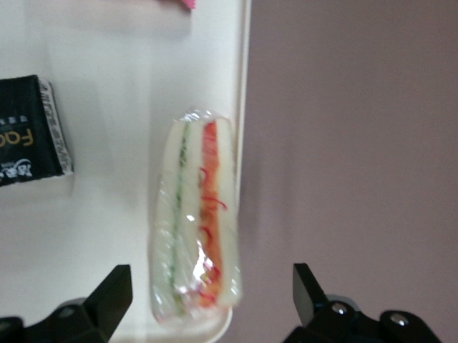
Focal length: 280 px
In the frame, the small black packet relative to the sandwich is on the left.
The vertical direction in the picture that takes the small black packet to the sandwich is down.
